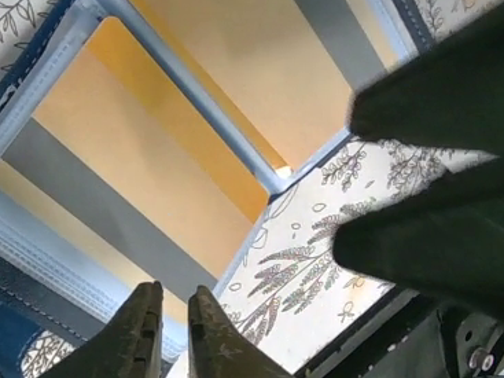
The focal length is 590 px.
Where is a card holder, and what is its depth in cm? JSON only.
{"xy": [164, 112], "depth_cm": 16.8}
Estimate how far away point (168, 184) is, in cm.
17.6
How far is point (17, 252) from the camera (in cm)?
15.9
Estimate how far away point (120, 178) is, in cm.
16.7
